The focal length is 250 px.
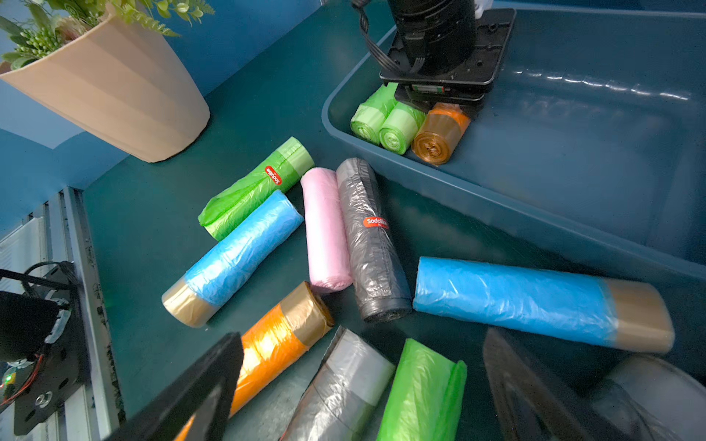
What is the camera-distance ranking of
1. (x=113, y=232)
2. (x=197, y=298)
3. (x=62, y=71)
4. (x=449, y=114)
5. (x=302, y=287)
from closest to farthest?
(x=302, y=287) < (x=197, y=298) < (x=449, y=114) < (x=62, y=71) < (x=113, y=232)

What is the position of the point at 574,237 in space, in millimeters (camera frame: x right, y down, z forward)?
(152, 17, 168)

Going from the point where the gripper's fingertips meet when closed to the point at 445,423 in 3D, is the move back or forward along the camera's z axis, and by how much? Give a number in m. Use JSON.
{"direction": "forward", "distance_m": 0.061}

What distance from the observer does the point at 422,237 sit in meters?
0.258

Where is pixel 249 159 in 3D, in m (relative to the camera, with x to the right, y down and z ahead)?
(-0.167, -0.079, 0.403)

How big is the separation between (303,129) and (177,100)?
0.224 m

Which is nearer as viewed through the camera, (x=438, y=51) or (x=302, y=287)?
(x=438, y=51)

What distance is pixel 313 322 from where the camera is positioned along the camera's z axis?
20.7 centimetres

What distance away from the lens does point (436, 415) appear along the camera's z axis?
15.7cm

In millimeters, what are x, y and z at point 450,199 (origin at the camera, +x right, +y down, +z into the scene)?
(92, -11, 231)

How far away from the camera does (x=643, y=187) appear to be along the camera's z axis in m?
0.227

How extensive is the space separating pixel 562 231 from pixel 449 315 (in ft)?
0.315

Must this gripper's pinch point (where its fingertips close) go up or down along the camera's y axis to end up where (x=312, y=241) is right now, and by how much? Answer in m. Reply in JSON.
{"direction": "up", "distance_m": 0.022}

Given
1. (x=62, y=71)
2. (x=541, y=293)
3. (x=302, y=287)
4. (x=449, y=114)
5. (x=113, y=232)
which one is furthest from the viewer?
(x=113, y=232)

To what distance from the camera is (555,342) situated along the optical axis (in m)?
0.189

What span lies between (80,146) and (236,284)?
0.488 m

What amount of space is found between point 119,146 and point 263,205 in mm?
336

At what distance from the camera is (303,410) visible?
0.575ft

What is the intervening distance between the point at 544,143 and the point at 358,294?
25.9 centimetres

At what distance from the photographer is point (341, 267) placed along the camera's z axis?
0.758 feet

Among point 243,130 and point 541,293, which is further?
point 243,130

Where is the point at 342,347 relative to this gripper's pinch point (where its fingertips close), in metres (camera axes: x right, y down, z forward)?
(-0.012, 0.045, 0.093)

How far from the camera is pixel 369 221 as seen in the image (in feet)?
0.773

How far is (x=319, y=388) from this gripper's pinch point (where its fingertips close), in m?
0.111

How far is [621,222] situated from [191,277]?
0.406 meters

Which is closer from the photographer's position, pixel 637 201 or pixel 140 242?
pixel 637 201

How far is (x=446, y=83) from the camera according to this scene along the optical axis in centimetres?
20.8
